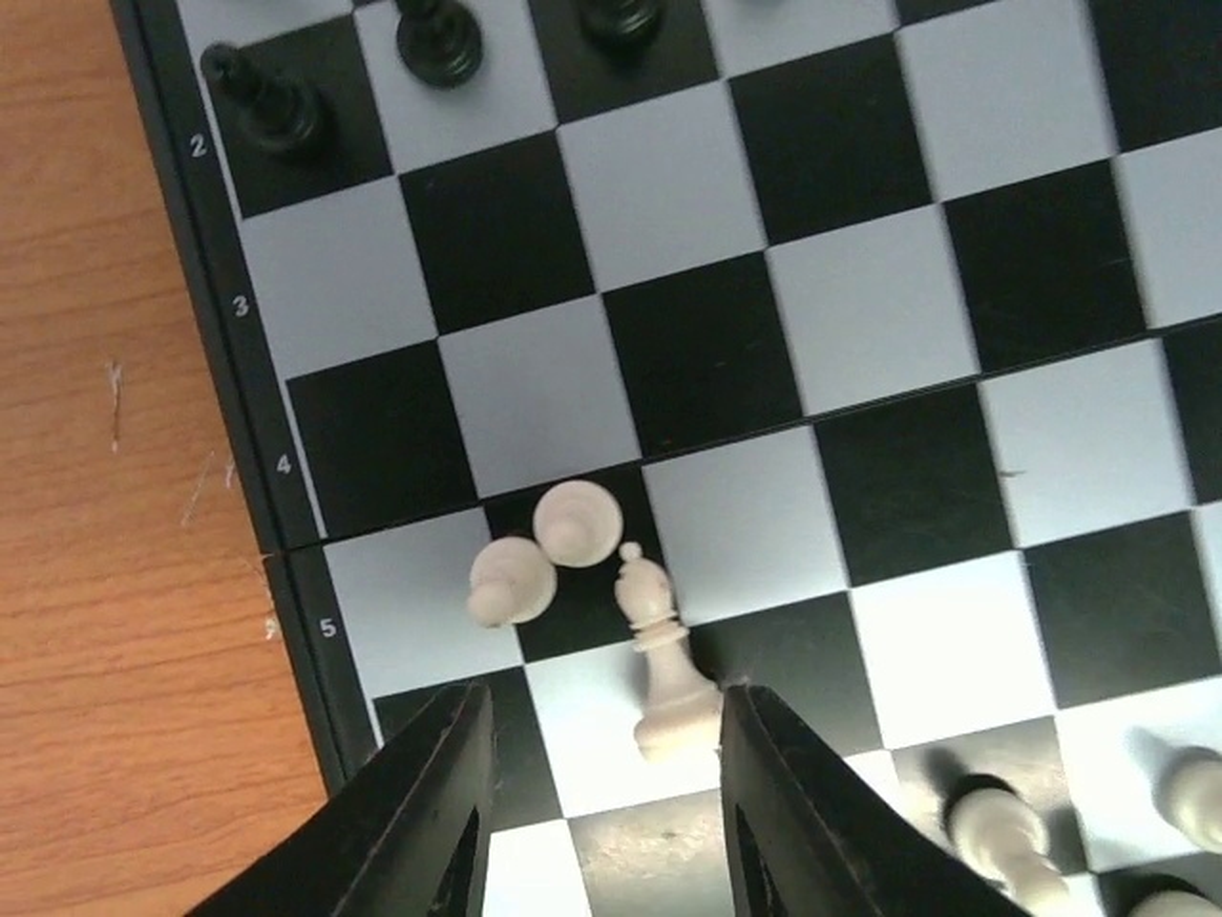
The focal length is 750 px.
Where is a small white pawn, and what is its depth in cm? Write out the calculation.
Pixel: (579, 520)
Endpoints: (533, 524), (621, 524)
Size in pixels = 621 - 533 = 88 px
True size ≈ 1.6 cm
Distance from the camera = focal length × true size / size in pixels = 750 × 1.6 / 88 = 13.6 cm
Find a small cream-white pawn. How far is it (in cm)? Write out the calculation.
Pixel: (1190, 793)
Endpoints: (1190, 757), (1190, 839)
Size in pixels = 839 - 757 = 82 px
True size ≈ 1.4 cm
Distance from the camera = focal length × true size / size in pixels = 750 × 1.4 / 82 = 12.8 cm
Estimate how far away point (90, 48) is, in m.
0.159
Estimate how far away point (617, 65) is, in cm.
13.6
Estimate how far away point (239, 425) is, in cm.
14.6
